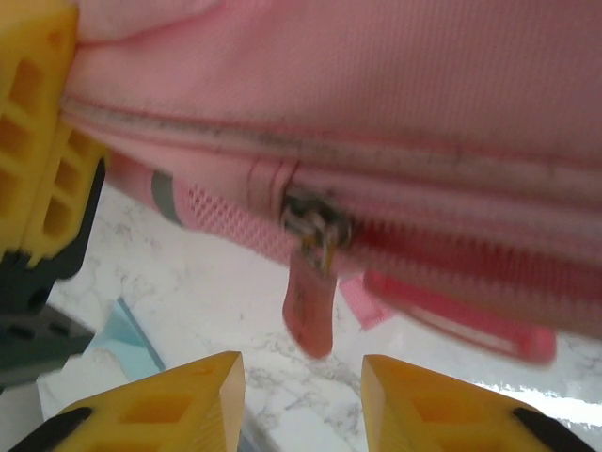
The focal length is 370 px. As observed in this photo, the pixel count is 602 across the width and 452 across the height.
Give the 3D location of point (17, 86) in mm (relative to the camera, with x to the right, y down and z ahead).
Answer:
(-60, -30, 77)

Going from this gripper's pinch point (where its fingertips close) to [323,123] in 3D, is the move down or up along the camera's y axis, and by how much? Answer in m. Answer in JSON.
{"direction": "up", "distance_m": 0.054}

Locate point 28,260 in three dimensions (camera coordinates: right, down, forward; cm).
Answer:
(-6.4, 0.7, 8.7)

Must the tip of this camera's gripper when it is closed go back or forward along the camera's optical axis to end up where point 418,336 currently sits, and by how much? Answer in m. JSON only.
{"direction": "forward", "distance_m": 0.075}

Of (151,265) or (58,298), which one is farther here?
(58,298)

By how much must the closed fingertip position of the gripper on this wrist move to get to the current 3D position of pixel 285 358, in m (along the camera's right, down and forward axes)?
(-0.010, 0.040, 0.124)

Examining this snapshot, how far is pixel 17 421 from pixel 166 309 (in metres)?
0.414

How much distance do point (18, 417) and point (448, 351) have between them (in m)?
0.603

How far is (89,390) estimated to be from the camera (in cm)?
38.3

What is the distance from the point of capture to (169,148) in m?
0.077

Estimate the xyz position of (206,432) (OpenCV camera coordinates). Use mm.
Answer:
(-16, 35, 62)

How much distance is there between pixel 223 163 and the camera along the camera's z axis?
71 mm

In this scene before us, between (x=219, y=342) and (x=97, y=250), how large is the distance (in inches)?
6.46

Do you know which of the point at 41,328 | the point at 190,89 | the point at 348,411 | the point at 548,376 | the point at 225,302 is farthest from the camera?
the point at 225,302

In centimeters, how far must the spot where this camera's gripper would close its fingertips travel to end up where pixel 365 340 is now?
9.8

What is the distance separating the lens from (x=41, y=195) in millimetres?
87

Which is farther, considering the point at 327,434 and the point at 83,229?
the point at 327,434

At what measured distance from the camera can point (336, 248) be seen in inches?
2.47

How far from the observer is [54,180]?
3.53 inches

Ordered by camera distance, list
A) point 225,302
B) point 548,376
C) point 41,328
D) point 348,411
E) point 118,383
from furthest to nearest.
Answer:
point 118,383
point 225,302
point 348,411
point 548,376
point 41,328

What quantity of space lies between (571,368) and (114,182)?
17.2 cm

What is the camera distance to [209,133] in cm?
7.2

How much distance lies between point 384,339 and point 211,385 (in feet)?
0.402

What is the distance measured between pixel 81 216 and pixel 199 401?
0.207 ft

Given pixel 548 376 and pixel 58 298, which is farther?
pixel 58 298

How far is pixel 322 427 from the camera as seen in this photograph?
208mm

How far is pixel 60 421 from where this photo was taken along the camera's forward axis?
6.0 cm
